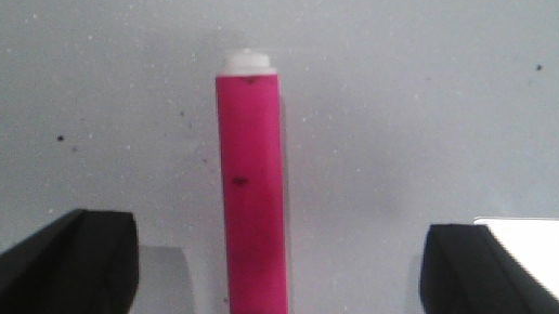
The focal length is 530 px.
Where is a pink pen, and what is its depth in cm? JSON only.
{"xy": [256, 245], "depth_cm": 13.7}
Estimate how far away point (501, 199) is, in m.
0.148
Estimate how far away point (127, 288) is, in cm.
10.2
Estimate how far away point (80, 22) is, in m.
0.146
